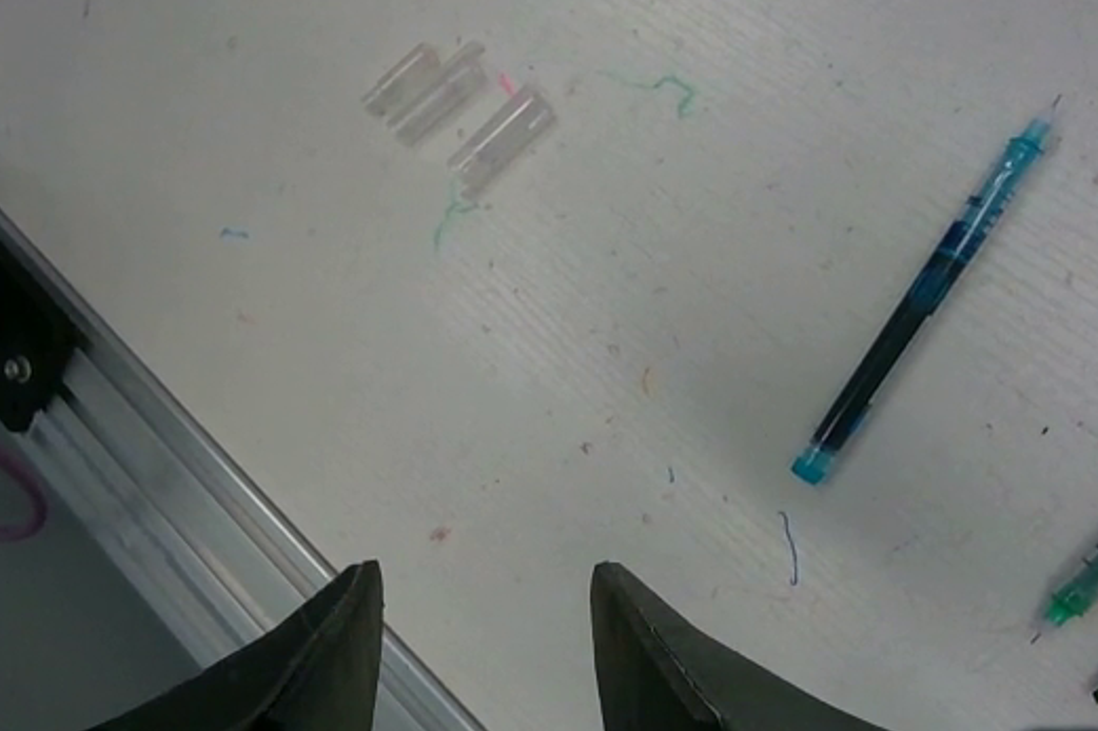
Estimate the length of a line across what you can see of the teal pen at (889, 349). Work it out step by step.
Actual size ≈ 11.7 cm
Edges: (803, 481), (1043, 117)
Size in pixels = √((1043 − 803)² + (481 − 117)²) = 436 px
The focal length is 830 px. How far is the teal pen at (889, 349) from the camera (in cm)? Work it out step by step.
Depth = focal length × actual size / size in pixels = 830 × 11.7 / 436 = 22.3 cm
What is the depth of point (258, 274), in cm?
35.5
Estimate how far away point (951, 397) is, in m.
0.238
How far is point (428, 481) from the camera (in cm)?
32.5
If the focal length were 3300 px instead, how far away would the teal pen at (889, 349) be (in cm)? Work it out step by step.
Depth = focal length × actual size / size in pixels = 3300 × 11.7 / 436 = 88.6 cm
